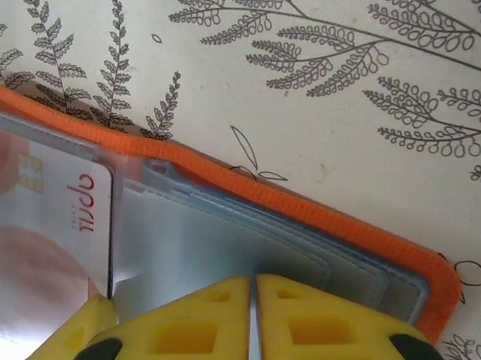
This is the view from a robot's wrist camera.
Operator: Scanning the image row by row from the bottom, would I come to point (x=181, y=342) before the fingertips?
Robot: yes
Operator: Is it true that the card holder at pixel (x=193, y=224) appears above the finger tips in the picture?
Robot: yes
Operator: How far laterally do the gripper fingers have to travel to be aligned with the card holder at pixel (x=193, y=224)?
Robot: left by 1.5 centimetres
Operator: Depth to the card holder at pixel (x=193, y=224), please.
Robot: 9.6 centimetres
